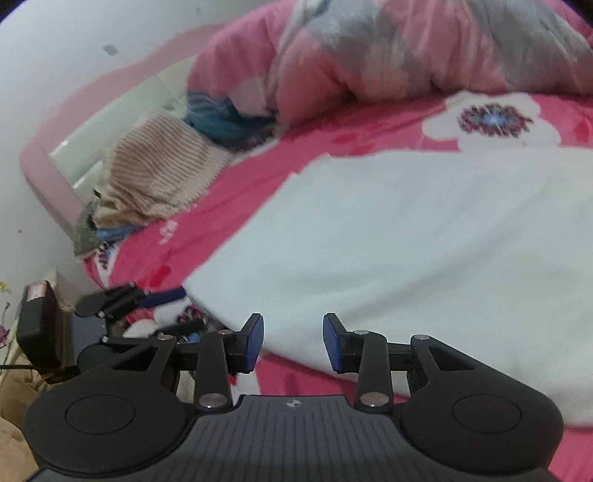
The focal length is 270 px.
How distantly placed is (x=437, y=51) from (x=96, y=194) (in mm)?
782

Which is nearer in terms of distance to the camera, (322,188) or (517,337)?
(517,337)

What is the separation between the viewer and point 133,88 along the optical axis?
0.94 m

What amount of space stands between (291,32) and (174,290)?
491 mm

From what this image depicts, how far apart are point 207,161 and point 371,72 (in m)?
0.44

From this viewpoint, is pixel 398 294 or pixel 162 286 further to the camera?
pixel 162 286

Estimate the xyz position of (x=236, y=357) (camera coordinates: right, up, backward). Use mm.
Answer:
(-20, -37, -91)

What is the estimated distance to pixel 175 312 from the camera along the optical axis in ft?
1.05

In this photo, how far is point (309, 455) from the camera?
0.04 metres

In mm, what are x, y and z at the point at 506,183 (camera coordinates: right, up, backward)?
(222, 73, -219)

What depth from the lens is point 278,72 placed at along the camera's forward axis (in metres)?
0.46

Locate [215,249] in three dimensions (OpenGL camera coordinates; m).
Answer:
(-0.108, 0.006, -0.370)

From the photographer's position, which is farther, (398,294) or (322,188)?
(322,188)

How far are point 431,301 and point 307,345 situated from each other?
10.0 cm

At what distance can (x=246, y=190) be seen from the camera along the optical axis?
0.47 metres

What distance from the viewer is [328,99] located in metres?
0.53

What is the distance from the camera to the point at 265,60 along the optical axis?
454 mm

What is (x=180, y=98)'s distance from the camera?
1.10 meters

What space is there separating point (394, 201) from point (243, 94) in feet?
1.47

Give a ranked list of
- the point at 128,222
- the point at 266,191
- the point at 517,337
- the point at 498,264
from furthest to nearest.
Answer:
the point at 128,222 > the point at 266,191 > the point at 498,264 > the point at 517,337

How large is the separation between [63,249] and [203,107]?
0.91 meters

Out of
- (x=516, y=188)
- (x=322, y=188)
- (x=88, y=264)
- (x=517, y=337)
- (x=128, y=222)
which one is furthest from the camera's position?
(x=88, y=264)

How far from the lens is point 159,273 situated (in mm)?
398
